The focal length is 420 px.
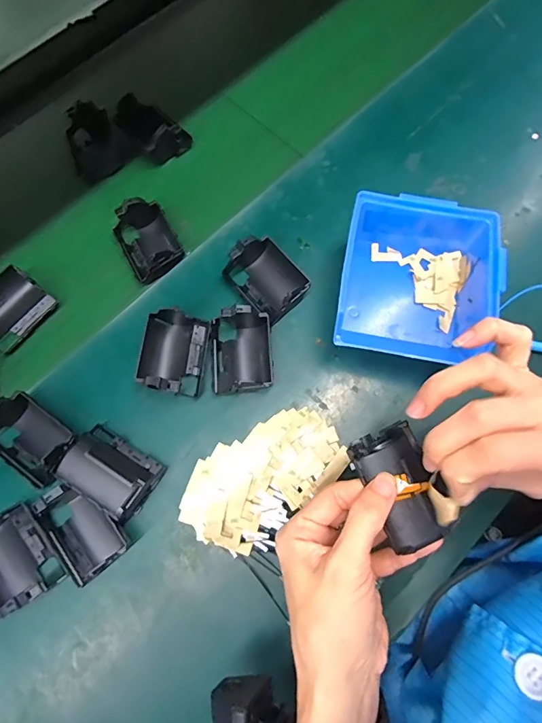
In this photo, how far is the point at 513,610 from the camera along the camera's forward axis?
244mm

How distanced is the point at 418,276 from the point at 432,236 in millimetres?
45

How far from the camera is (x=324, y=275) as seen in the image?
0.402 m

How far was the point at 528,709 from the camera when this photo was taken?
208mm

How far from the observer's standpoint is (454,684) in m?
0.234

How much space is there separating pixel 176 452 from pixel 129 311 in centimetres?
14.2

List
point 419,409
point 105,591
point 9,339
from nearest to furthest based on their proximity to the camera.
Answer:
1. point 419,409
2. point 105,591
3. point 9,339

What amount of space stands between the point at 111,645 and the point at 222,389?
214mm

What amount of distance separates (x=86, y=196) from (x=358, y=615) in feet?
1.461

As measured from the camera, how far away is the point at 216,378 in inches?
14.42

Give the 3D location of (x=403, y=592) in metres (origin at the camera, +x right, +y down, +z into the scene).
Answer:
(0.106, 0.185, 0.333)

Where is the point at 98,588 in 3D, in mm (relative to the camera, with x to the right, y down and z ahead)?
(-136, 179, 328)

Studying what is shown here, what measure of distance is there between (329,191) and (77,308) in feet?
0.907

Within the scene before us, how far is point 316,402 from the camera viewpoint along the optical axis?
0.371 m

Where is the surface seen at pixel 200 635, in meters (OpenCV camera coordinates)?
(-0.055, 0.215, 0.328)

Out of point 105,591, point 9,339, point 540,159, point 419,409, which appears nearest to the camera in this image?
point 419,409

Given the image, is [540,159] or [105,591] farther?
[540,159]

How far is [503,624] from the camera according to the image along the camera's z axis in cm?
24.1

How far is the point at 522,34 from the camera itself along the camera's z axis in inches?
19.07

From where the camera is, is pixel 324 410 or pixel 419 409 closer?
pixel 419 409

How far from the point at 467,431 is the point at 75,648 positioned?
326 millimetres

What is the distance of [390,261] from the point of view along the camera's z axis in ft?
1.327

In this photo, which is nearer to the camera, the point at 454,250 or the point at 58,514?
the point at 58,514
